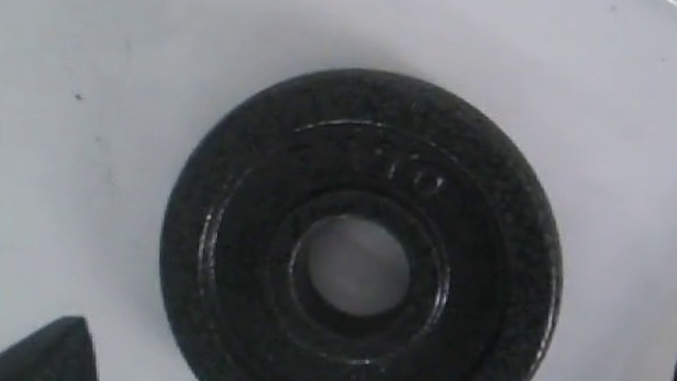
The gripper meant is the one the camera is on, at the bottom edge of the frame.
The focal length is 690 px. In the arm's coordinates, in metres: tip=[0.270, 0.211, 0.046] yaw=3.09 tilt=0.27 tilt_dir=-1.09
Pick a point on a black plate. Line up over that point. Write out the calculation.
Black plate: at (358, 268)
Going straight down, the gripper lands at: (412, 299)
Offset right in the picture ≈ -0.014 m
Offset up in the picture ≈ 0.004 m
Picture right, in the arm's axes = (cos(yaw), sin(yaw)) = (cos(3.09), sin(3.09)) = (-0.999, 0.052)
Picture up, in the arm's axes = (-sin(yaw), cos(yaw)) = (-0.052, -0.999)
Move = offset right × picture right + offset up × picture up = -0.014 × (-0.999, 0.052) + 0.004 × (-0.052, -0.999) = (0.014, -0.005) m
Target = tip + move = (0.270, 0.211) + (0.014, -0.005) = (0.284, 0.206) m
Length of the move = √(0.014² + (-0.005)²) = 0.015 m
Lined up before the move (within 0.02 m)? 0.015 < 0.02, so yes
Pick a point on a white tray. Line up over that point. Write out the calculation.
White tray: at (118, 30)
Going straight down, the gripper lands at: (412, 299)
Offset right in the picture ≈ -0.077 m
Offset up in the picture ≈ 0.061 m
Picture right, in the arm's axes = (cos(yaw), sin(yaw)) = (cos(3.09), sin(3.09)) = (-0.999, 0.052)
Picture up, in the arm's axes = (-sin(yaw), cos(yaw)) = (-0.052, -0.999)
Move = offset right × picture right + offset up × picture up = -0.077 × (-0.999, 0.052) + 0.061 × (-0.052, -0.999) = (0.074, -0.065) m
Target = tip + move = (0.270, 0.211) + (0.074, -0.065) = (0.344, 0.146) m
Length of the move = √(0.074² + (-0.065)²) = 0.098 m
Lined up before the move (within 0.02 m)? 0.098 ≥ 0.02, so no
